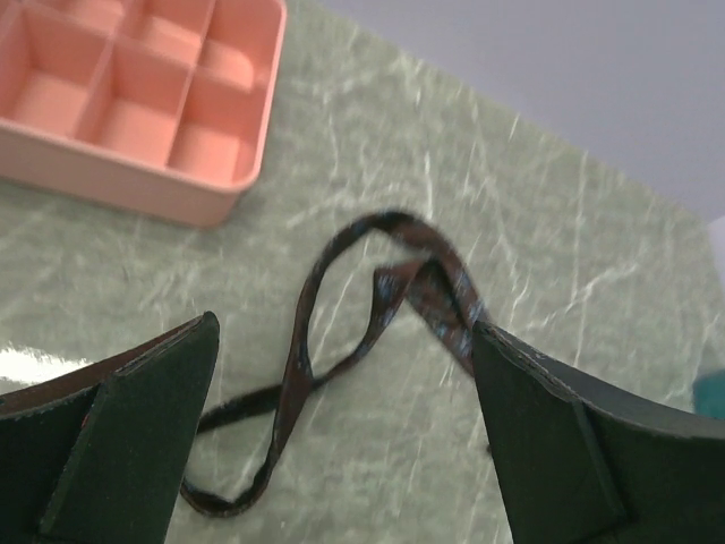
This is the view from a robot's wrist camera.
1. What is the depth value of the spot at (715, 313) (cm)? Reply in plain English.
Seen from the camera, the spot at (715, 313) lies at a depth of 74.2 cm.
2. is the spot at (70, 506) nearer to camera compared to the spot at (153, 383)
Yes
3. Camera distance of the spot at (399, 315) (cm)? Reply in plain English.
Looking through the camera, the spot at (399, 315) is about 44.3 cm away.
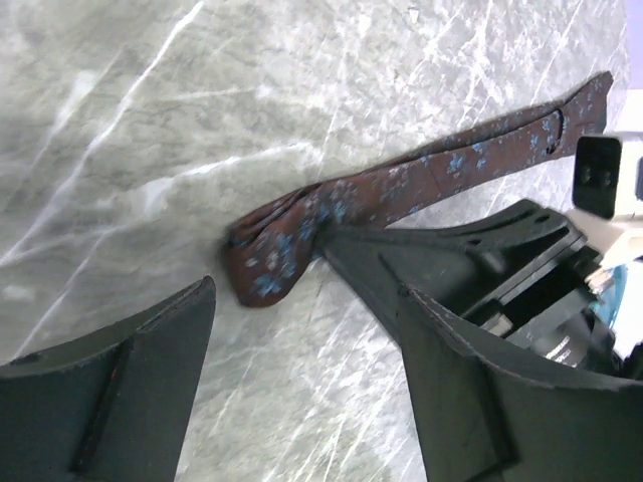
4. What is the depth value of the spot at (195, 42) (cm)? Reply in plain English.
Seen from the camera, the spot at (195, 42) lies at a depth of 15.0 cm.
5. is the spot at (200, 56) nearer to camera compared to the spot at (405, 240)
Yes
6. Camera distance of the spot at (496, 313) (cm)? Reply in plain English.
Looking through the camera, the spot at (496, 313) is about 18.0 cm away.
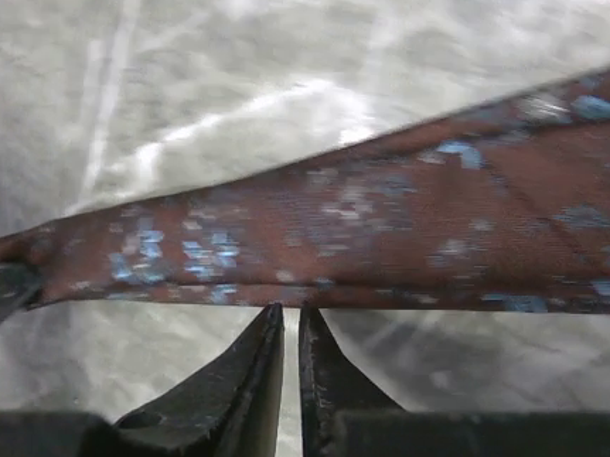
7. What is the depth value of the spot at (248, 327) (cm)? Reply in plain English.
Seen from the camera, the spot at (248, 327) lies at a depth of 12.6 cm.
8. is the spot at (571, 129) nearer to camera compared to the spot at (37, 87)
Yes
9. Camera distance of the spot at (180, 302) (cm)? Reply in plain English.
Looking through the camera, the spot at (180, 302) is about 19.4 cm away.
